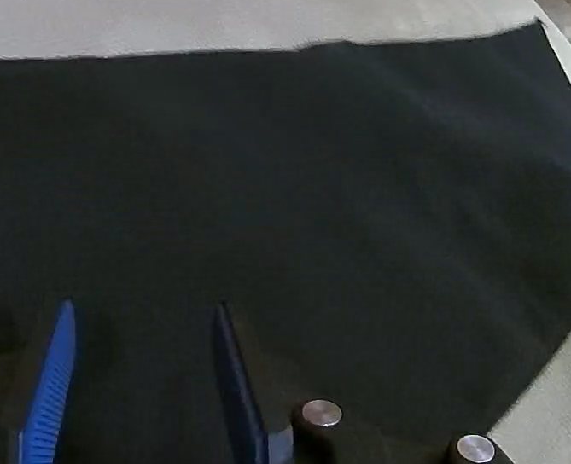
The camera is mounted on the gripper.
**Estimate depth: the point at (521, 299). I need it in millimeters. Digits only.**
245

**Estimate depth: the point at (466, 83). I need it in millimeters. Digits only.**
321

**Estimate depth: the point at (372, 7). I need it in millimeters. Digits only.**
325

**Estimate depth: the point at (522, 306). I need it in millimeters. Digits only.**
243

**Estimate depth: the point at (79, 216). I need it in millimeters. Digits only.**
165

**Estimate depth: the point at (319, 350). I need it in millimeters. Digits only.**
183

**please estimate depth for the point at (57, 118)
I need it in millimeters. Digits only.**
176

**What distance separates the point at (319, 350) from the point at (521, 299), in millimeters? Digits only.**
125

